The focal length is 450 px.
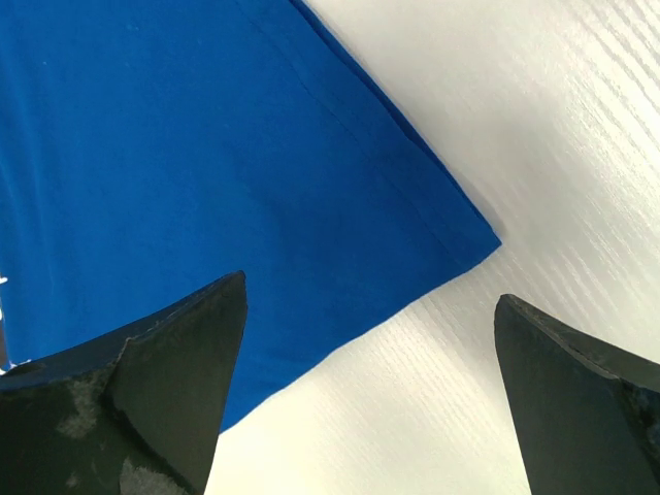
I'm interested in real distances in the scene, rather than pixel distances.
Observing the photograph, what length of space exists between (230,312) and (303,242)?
72mm

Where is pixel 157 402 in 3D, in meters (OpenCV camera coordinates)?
(-0.035, 0.032, 0.094)

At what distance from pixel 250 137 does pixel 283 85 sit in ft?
0.092

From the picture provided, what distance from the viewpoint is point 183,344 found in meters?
0.105

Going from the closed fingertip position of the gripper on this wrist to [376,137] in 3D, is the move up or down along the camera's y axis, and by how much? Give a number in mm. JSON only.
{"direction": "up", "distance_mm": 61}

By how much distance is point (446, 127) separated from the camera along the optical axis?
0.163 metres

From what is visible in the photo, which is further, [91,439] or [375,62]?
[375,62]

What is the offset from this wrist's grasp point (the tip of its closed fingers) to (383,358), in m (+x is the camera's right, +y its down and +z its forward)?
(0.013, 0.034, 0.055)

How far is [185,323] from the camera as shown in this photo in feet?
0.361

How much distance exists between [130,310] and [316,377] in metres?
0.120

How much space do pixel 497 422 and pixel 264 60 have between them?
0.184 m

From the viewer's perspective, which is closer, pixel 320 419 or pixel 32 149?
pixel 320 419

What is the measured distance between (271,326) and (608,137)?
16.8 cm

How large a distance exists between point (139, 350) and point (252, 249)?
0.415 ft

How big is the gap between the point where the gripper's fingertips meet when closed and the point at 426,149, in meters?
0.064

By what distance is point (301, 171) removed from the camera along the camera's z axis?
19.5 centimetres

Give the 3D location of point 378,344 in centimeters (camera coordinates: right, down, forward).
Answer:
(2.3, 4.5, 20.3)

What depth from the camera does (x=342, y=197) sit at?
0.622 ft

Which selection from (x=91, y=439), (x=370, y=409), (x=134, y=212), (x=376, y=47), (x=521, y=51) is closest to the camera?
(x=91, y=439)

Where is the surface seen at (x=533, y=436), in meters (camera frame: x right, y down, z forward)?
(0.051, 0.047, 0.105)

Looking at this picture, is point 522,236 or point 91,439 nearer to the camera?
point 91,439

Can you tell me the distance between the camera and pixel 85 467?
0.072 m

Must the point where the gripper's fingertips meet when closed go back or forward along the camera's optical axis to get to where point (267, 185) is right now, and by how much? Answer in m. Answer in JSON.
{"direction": "forward", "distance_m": 0.055}

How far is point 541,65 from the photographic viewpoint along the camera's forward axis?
0.472ft

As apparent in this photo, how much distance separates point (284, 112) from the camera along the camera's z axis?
0.190 metres

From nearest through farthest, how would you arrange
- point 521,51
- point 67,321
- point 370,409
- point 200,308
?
point 200,308
point 521,51
point 370,409
point 67,321

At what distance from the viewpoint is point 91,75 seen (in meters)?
0.230
